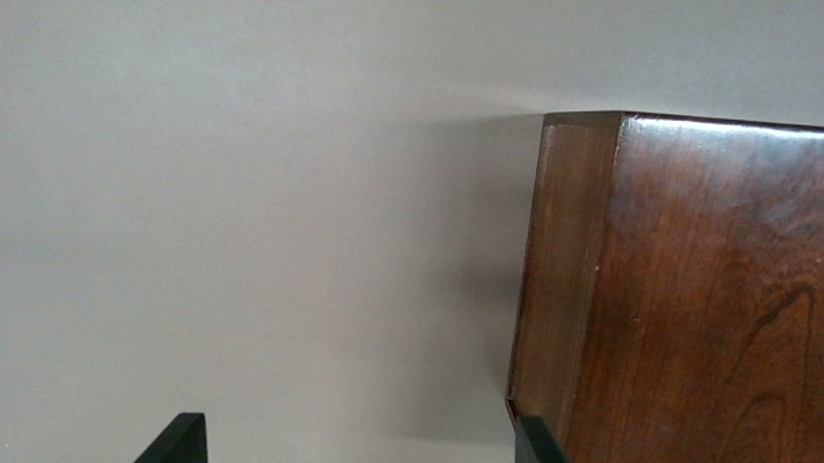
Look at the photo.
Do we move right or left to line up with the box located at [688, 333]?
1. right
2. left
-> 1
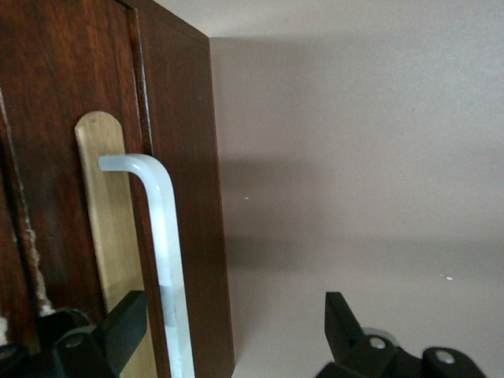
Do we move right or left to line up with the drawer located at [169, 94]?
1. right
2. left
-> 2
